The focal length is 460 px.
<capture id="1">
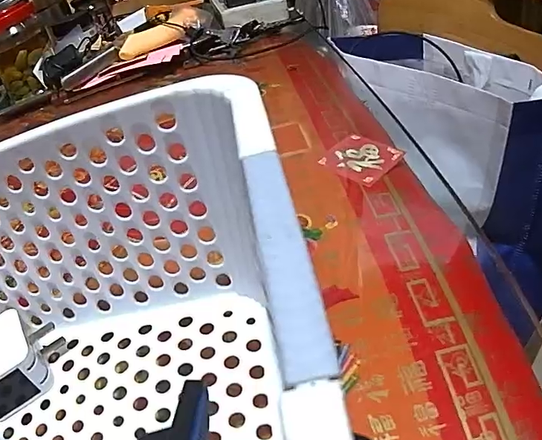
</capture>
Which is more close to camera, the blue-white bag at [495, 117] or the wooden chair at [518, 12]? The blue-white bag is nearer.
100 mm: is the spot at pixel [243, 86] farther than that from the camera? Yes
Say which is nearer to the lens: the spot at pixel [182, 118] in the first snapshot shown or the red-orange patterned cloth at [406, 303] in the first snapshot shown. Looks like the spot at pixel [182, 118] in the first snapshot shown.
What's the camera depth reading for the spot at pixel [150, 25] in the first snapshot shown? Roughly 583 mm from the viewpoint.
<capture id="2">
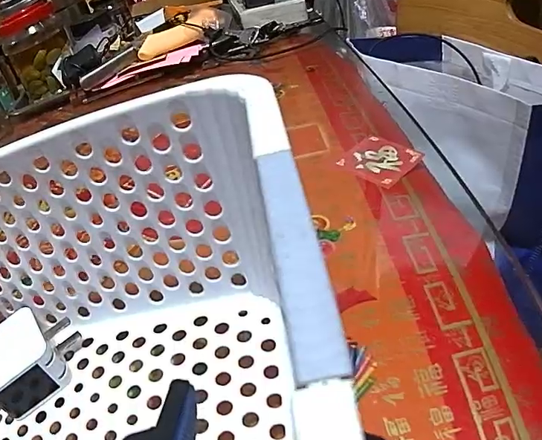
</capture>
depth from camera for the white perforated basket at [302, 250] Its depth is about 96 mm.
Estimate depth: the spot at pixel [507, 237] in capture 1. 484 mm from the camera.
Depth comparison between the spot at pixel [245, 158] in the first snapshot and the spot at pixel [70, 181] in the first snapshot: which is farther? The spot at pixel [70, 181] in the first snapshot is deeper.
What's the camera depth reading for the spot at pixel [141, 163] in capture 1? I'd say 193 mm.
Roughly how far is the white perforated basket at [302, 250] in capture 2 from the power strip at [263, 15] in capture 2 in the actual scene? 584 mm
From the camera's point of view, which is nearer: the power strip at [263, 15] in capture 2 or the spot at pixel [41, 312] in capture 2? It's the spot at pixel [41, 312] in capture 2.
